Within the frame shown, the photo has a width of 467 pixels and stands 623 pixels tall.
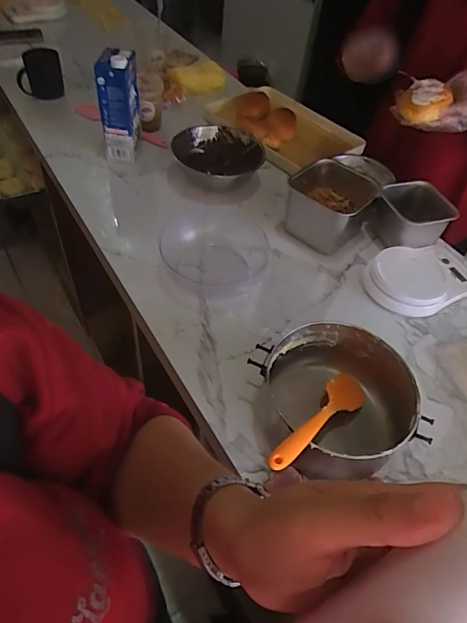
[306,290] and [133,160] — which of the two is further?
[133,160]

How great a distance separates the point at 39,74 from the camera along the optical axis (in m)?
1.119

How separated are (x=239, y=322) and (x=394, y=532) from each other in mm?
558

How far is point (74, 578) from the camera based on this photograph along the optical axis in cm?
22.7

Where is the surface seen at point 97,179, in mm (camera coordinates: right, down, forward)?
(-286, -278, 935)

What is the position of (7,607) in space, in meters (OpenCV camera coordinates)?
(-0.103, 0.134, 0.201)

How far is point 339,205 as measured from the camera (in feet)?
2.772

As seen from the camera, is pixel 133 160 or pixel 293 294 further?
pixel 133 160

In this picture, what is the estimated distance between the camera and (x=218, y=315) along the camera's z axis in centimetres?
72.0

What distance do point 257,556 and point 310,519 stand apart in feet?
0.103

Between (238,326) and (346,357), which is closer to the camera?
(346,357)

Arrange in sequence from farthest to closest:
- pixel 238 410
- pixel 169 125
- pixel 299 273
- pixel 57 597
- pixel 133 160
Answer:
1. pixel 169 125
2. pixel 133 160
3. pixel 299 273
4. pixel 238 410
5. pixel 57 597

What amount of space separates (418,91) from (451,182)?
32.3 cm

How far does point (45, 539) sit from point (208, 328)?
484 mm

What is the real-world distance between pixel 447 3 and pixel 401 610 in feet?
3.226

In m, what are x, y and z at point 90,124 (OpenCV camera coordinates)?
(-0.343, -0.450, 1.067)

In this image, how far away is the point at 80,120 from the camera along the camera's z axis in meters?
1.091

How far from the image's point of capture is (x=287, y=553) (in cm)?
18.2

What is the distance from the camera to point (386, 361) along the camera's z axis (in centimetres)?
59.0

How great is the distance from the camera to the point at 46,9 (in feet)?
4.939

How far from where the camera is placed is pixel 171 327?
27.23 inches

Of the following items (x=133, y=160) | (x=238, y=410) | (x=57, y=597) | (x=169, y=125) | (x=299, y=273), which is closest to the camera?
(x=57, y=597)

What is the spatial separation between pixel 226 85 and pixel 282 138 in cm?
26.0
